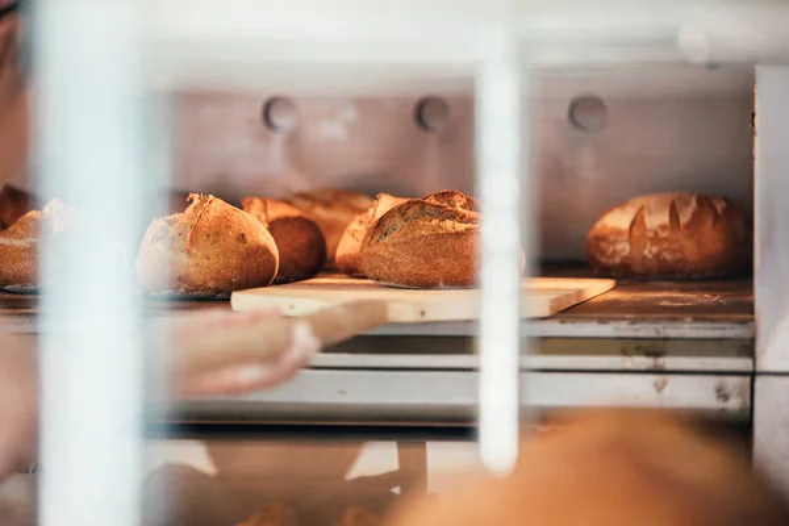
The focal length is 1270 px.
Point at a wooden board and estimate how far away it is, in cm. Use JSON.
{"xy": [417, 300], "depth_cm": 148.3}
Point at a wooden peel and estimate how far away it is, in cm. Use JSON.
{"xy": [351, 313], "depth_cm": 142.2}
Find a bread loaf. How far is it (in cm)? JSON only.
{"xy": [671, 237], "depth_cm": 209.7}
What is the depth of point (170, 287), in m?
1.771
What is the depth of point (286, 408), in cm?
143.6
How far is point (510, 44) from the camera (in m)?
1.308
